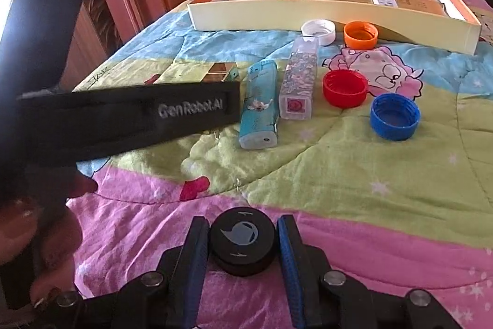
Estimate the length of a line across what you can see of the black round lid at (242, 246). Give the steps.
Physical span: about 3.0 cm
Endpoints: (242, 207), (242, 276)
Span in pixels = 276 - 207 = 69 px
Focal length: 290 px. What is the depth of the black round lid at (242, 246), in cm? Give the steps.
Depth = focal length * physical span / span in pixels = 290 * 3.0 / 69 = 12.6 cm
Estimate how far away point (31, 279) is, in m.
0.075
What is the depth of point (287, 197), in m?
0.141
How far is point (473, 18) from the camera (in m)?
0.191
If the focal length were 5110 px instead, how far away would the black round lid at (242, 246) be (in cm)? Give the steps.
Depth = focal length * physical span / span in pixels = 5110 * 3.0 / 69 = 222.2 cm
